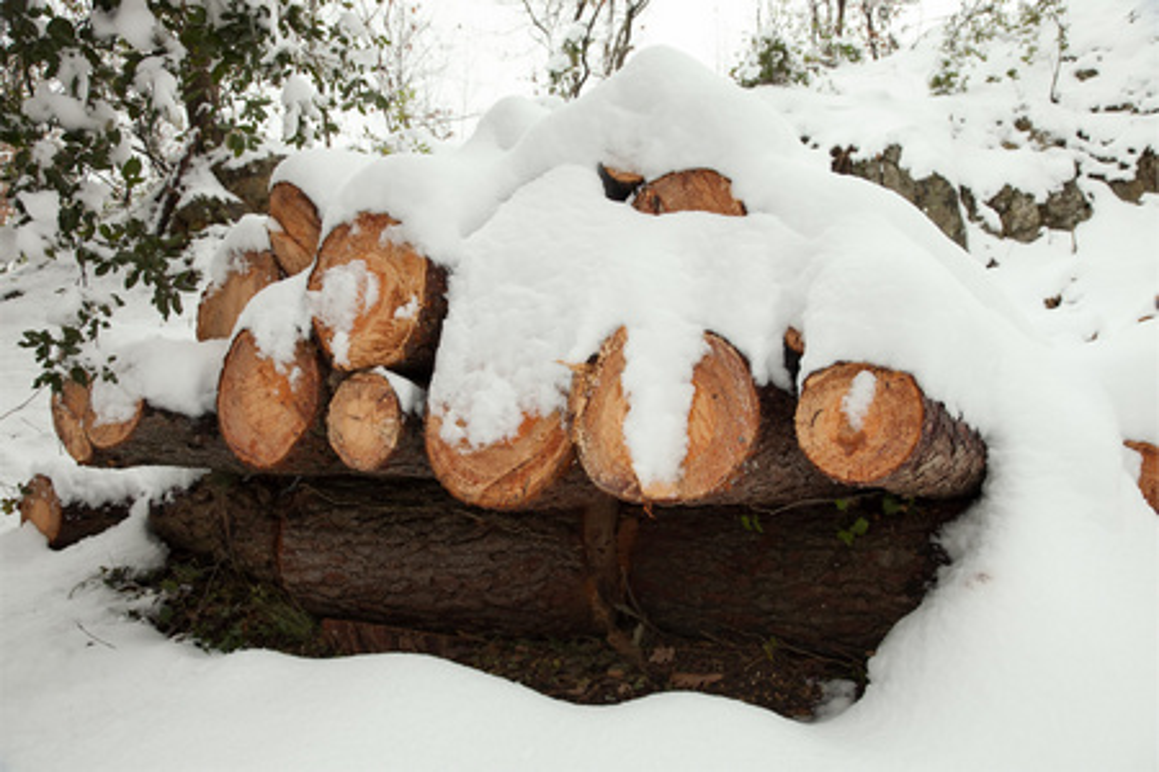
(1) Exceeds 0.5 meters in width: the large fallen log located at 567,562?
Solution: Nope
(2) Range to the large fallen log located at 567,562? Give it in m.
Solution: 2.164
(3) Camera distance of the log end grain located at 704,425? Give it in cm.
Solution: 141.3
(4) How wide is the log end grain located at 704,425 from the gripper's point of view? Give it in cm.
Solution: 33.9
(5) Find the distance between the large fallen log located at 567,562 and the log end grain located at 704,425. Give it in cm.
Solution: 90.0
